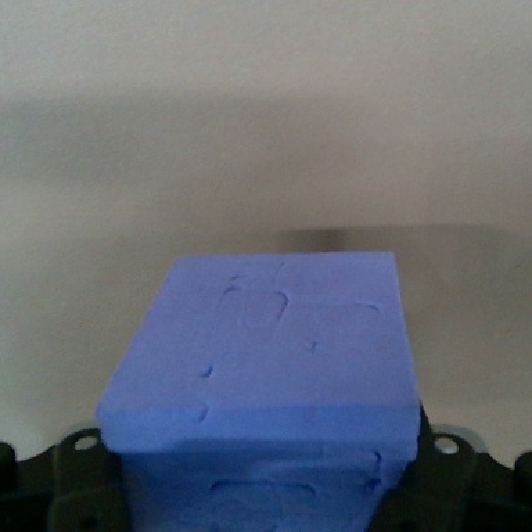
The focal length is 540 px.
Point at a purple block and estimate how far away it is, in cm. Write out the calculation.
Pixel: (259, 406)
Edges: (102, 397), (415, 390)
Size in the image = sqrt((415 - 102)**2 + (397 - 390)**2) = 313 px
True size ~ 6.0 cm
Distance from the camera = focal length * true size / size in the image = 540 * 6.0 / 313 = 10.4 cm
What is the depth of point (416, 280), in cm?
19.6
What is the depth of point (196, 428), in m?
0.100
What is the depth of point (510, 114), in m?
0.171
